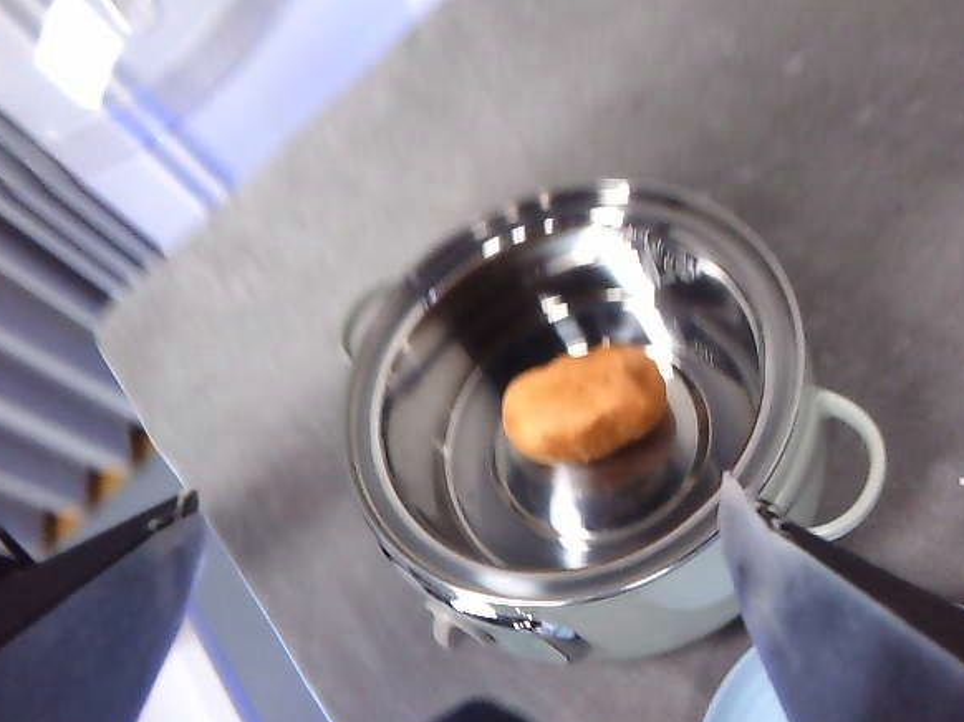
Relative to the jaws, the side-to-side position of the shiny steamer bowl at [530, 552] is 0.037 metres to the right.
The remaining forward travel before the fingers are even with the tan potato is 0.245 metres.
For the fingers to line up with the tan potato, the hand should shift 0.058 metres to the right.
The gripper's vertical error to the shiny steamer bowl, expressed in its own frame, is 0.188 metres down.
